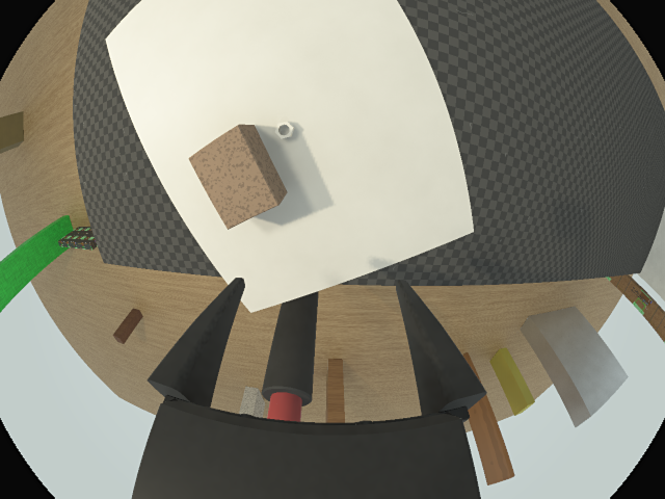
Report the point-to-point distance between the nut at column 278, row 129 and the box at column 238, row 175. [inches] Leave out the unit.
2.0

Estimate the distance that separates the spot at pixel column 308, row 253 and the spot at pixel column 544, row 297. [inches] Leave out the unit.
76.4

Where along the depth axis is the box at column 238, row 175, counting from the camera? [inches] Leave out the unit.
5.8

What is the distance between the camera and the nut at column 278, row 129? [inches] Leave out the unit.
6.3

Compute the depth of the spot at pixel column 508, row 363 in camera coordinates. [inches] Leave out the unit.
52.0

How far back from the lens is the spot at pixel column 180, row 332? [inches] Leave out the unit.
51.6

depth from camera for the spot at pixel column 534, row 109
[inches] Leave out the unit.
5.5

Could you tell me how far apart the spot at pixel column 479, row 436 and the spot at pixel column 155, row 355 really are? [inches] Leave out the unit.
105.0

